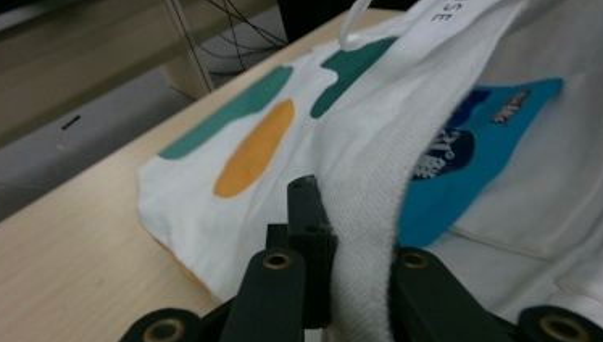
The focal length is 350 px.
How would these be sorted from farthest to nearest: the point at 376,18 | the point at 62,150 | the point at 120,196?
the point at 62,150 → the point at 376,18 → the point at 120,196

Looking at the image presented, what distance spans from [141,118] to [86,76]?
56.3 cm

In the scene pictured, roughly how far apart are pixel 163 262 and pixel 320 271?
28.7 cm

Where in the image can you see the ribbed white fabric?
(357,252)

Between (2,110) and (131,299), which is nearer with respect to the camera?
(131,299)

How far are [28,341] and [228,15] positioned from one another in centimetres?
162.6

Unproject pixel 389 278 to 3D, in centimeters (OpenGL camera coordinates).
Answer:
(1.8, -2.2, -7.2)

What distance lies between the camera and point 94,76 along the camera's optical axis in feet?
4.551

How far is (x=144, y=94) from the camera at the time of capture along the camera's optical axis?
2145 millimetres

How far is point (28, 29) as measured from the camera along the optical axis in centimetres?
118.7

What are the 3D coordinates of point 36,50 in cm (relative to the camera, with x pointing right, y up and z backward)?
(-94.1, 42.6, -122.5)

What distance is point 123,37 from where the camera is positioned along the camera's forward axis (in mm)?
1398

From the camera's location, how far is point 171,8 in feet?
4.828

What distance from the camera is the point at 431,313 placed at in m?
0.058

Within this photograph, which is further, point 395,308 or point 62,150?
point 62,150

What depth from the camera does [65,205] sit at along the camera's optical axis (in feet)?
1.396

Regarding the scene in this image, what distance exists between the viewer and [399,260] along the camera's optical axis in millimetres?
74

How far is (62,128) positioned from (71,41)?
3.077 feet
